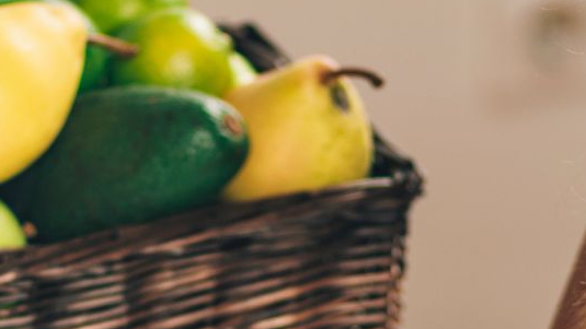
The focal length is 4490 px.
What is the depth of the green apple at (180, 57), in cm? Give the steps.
Opposite edges: (111, 72), (234, 72)
True span ≈ 5.2 cm
Span in the image = 234 - 111 = 123 px
Depth = focal length * true span / span in the image = 4490 * 5.2 / 123 = 189.8 cm
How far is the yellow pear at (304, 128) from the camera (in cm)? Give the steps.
Opposite edges: (238, 87), (383, 87)
True span ≈ 6.1 cm
Span in the image = 383 - 238 = 145 px
Depth = focal length * true span / span in the image = 4490 * 6.1 / 145 = 188.9 cm
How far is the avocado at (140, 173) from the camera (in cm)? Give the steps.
Opposite edges: (1, 188), (248, 133)
True span ≈ 10.5 cm
Span in the image = sqrt((248 - 1)^2 + (188 - 133)^2) = 253 px
Depth = focal length * true span / span in the image = 4490 * 10.5 / 253 = 186.3 cm
